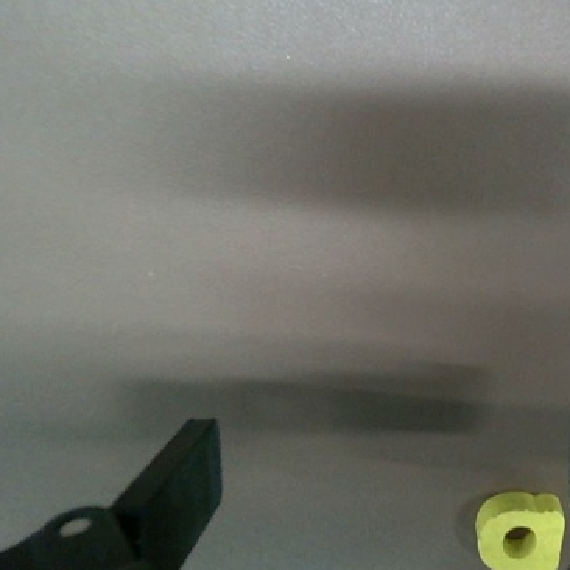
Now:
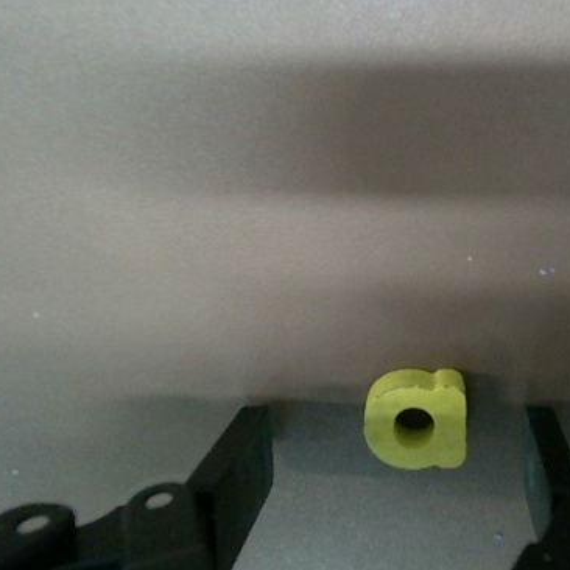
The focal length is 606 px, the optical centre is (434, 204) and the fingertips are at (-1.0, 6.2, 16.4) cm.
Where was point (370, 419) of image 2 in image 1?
[485, 535]
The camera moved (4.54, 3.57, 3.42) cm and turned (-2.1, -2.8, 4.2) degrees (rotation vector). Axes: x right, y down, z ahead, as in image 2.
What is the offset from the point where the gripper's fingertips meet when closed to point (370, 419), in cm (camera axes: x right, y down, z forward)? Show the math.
Same point in image 1: (485, 535)
Lens distortion: small
Without the rotation = (485, 535) rotated by (2.1, 2.8, -4.2) degrees = (537, 503)
Disparity in x = 537 − 370 = 167 px
Pixels from centre = 537 − 434 = 103 px
Depth = (focal length × move right − pixels from centre × move ahead) ÷ disparity = (606 × 4.54 − 103 × 3.42) ÷ 167 = (2751.24 − 352.26) ÷ 167 = 2398.98 ÷ 167 = 14.4 cm
Right of the camera = (x − centre x) × depth ÷ focal length = (370 − 434) × 14.4 ÷ 606 = -1.5 cm
Down from the camera = (y − centre y) × depth ÷ focal length = (419 − 204) × 14.4 ÷ 606 = 5.1 cm
From the fingertips = (right, down, depth) − fingertips = (-1.5, 5.1, 14.4) − (-1.0, 6.2, 16.4) = (-0.5, -1.1, -2.0) cm
If I closed now, would that point be between the fingertips? maybe
